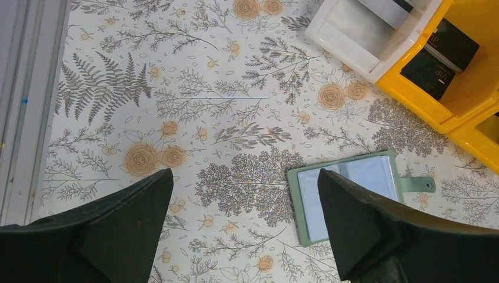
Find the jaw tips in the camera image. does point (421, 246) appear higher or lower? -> lower
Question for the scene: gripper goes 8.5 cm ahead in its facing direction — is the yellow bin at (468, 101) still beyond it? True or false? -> true
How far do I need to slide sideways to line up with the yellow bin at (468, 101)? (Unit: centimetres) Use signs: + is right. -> 29.1
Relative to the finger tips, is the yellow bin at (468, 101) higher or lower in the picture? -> higher
